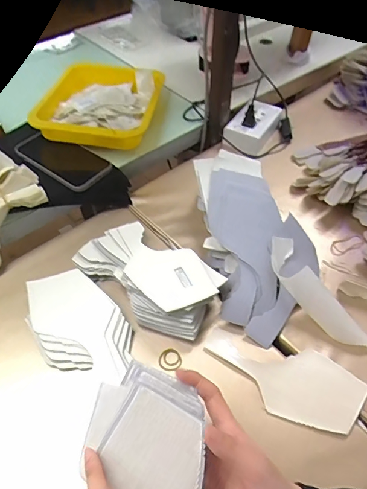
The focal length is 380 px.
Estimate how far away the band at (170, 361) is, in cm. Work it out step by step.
Edges: (158, 360), (182, 360)
Physical span ≈ 2.9 cm
Span in the image = 182 - 158 = 24 px
Depth = focal length · physical span / span in the image = 380 · 2.9 / 24 = 45.9 cm
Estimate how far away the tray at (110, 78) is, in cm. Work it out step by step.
Edges: (33, 107), (150, 121)
Physical span ≈ 22.3 cm
Span in the image = √((150 - 33)² + (121 - 107)²) = 118 px
Depth = focal length · physical span / span in the image = 380 · 22.3 / 118 = 71.8 cm
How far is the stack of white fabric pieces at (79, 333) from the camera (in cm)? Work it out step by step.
Edges: (76, 268), (76, 369)
Physical span ≈ 12.6 cm
Span in the image = 369 - 268 = 101 px
Depth = focal length · physical span / span in the image = 380 · 12.6 / 101 = 47.4 cm
